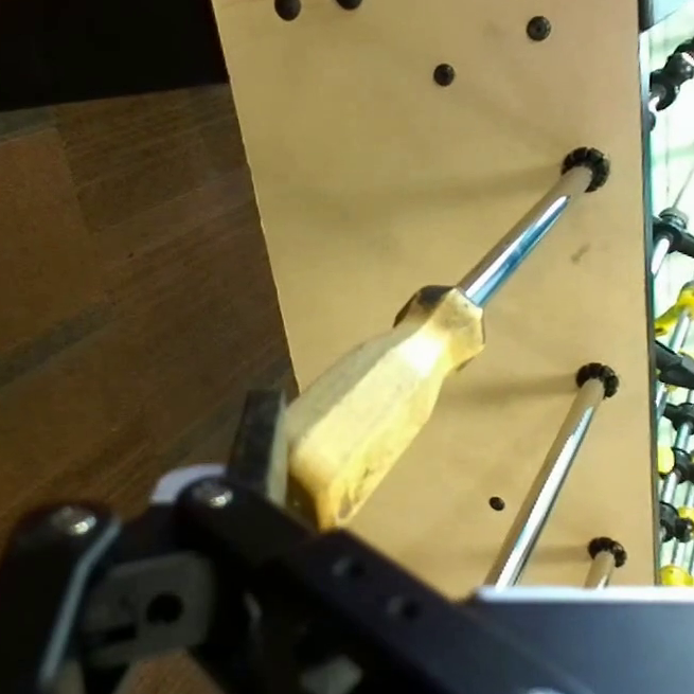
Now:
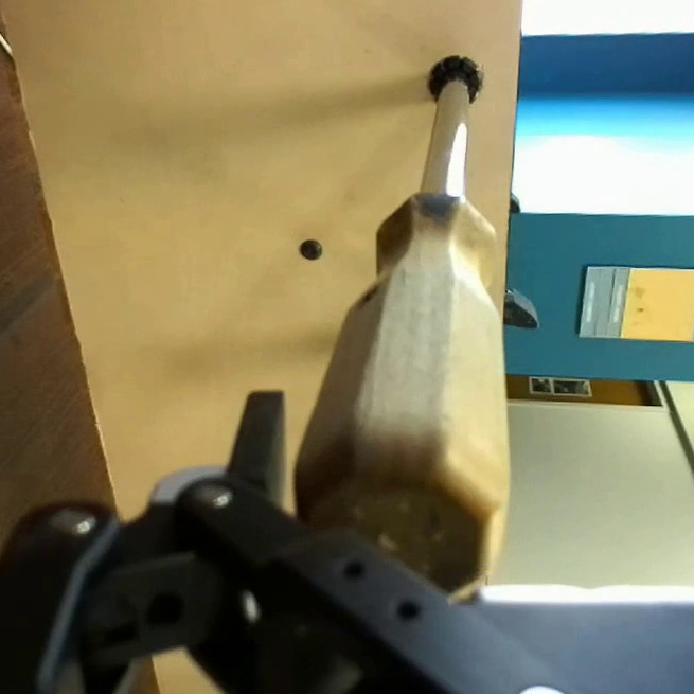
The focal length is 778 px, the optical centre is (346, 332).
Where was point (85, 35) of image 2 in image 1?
[296, 148]
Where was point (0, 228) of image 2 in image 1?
hidden
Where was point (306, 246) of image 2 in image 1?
hidden
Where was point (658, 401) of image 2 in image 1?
out of view
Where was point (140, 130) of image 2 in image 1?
[336, 217]
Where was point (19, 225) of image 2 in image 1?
hidden
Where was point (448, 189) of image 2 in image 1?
[486, 276]
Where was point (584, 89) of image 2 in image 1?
out of view
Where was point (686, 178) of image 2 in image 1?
out of view
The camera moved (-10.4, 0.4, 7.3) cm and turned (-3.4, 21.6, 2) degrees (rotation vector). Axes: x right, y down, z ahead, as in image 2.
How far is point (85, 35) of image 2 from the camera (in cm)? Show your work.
Match in image 1: (296, 148)
Lens distortion: small
Without the rotation = (296, 148) rotated by (3.4, -21.6, -2) degrees = (-34, 83)
Parallax in x = -34 - 85 = -119 px
Pixels from centre = -34 - 346 = -380 px
Depth = (focal length × move right - pixels from centre × move ahead) / parallax = (778 × (-10.4) - (-380) × 7.3) / (-119) = (-8091.2 - (-2774)) / (-119) = -5317.2 / (-119) = 44.7 cm
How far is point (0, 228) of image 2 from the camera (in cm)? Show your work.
Match in image 1: hidden, so can't triangulate
Depth by eye ≈ 147.9 cm
